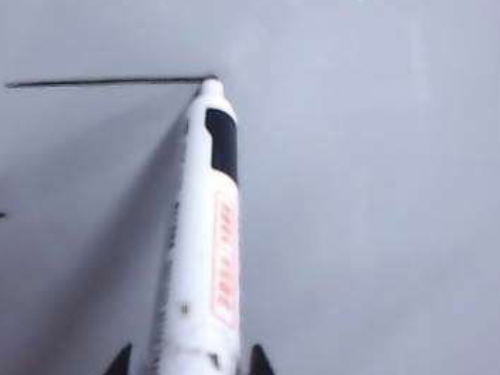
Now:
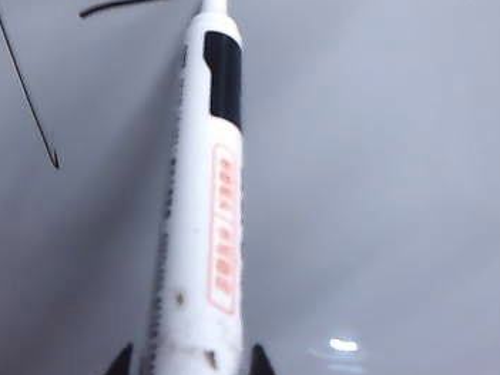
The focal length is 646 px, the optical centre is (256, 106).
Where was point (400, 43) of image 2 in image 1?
hidden
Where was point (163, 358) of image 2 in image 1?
on the gripper
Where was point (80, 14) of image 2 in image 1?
out of view
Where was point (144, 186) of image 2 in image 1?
out of view
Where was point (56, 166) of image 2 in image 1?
out of view
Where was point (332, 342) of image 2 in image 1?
out of view
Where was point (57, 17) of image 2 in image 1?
out of view
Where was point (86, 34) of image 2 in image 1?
out of view
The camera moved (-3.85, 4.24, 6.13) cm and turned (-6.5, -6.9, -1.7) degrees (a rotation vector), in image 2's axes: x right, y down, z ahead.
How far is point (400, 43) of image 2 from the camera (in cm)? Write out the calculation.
Same point in image 1: hidden, so can't triangulate
Estimated depth ≈ 17.9 cm
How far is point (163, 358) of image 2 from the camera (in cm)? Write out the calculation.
Same point in image 1: it moves with the camera, so can't triangulate
Estimated depth ≈ 9.2 cm
